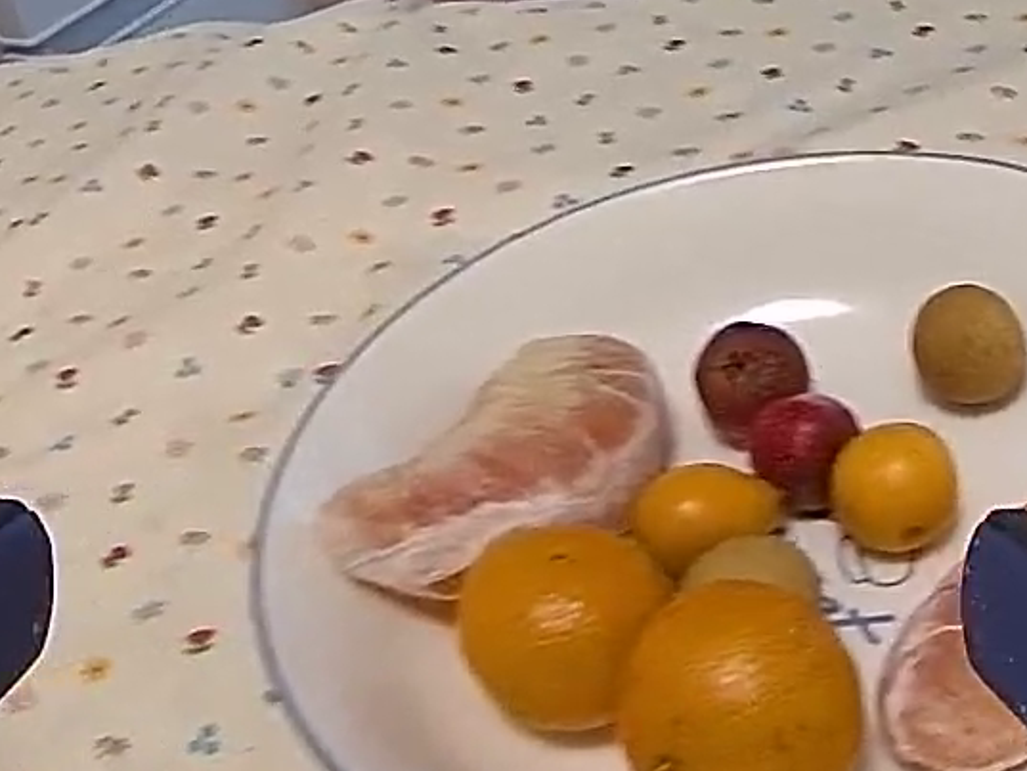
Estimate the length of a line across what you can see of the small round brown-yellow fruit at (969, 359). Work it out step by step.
Actual span ≈ 2.7 cm
Edge pixels: (969, 286), (969, 410)
Span in the image = 410 − 286 = 124 px
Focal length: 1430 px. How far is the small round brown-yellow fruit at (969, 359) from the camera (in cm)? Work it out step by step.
Depth = focal length × actual span ÷ span in the image = 1430 × 2.7 ÷ 124 = 31.1 cm
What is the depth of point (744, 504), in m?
0.266
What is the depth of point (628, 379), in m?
0.306
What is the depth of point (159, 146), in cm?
50.6
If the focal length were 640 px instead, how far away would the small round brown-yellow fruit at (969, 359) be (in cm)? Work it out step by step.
Depth = focal length × actual span ÷ span in the image = 640 × 2.7 ÷ 124 = 13.9 cm
